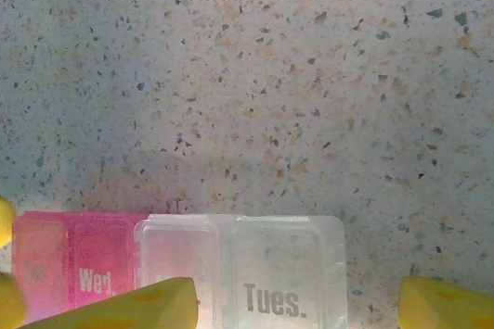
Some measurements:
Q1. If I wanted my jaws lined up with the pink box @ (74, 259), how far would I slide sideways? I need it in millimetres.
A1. 70 millimetres to the left, roughly.

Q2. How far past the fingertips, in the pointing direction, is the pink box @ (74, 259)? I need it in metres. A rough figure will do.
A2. About 0.02 metres, forward only.

